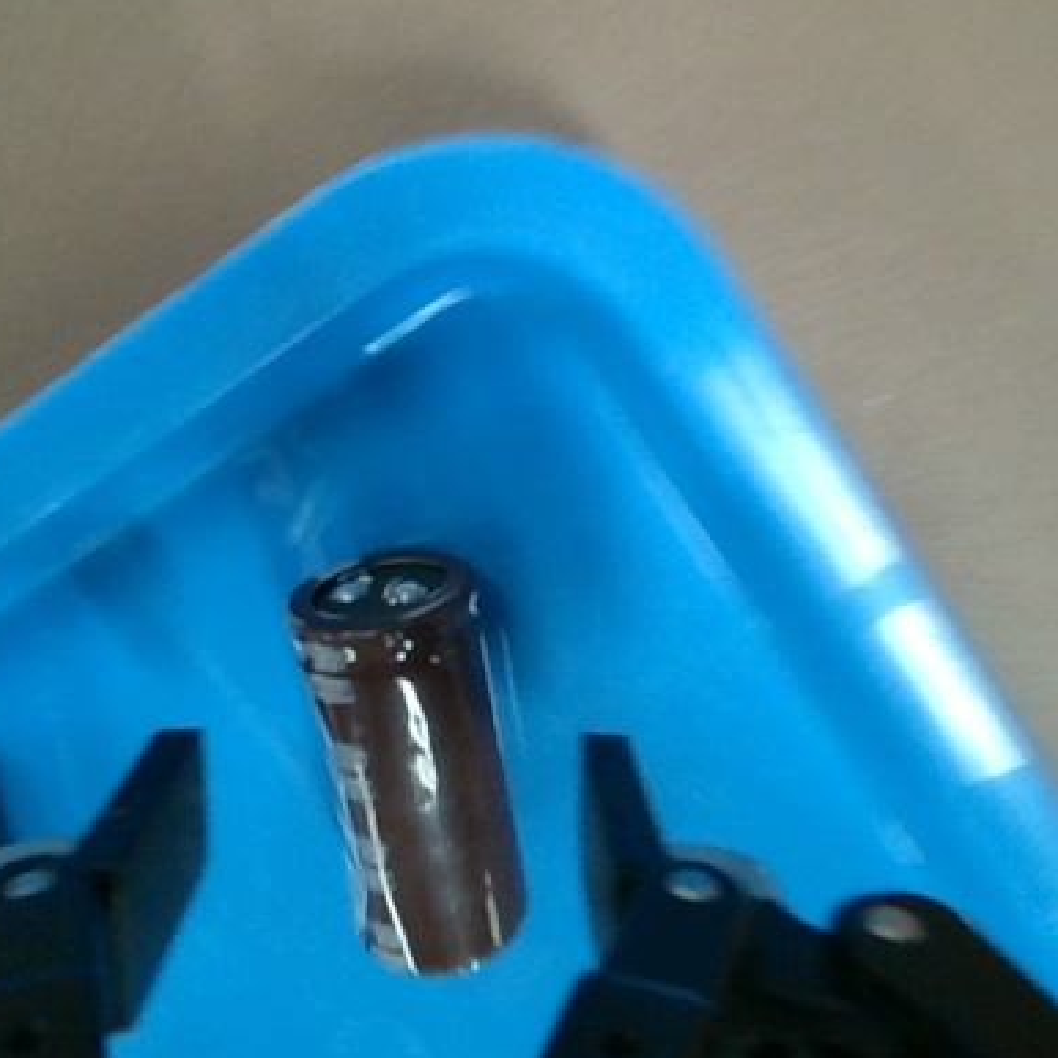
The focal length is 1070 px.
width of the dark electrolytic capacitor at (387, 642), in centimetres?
2.4 centimetres.
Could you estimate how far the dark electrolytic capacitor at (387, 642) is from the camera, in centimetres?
14.8 centimetres.
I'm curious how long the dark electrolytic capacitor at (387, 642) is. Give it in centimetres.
6.4 centimetres.
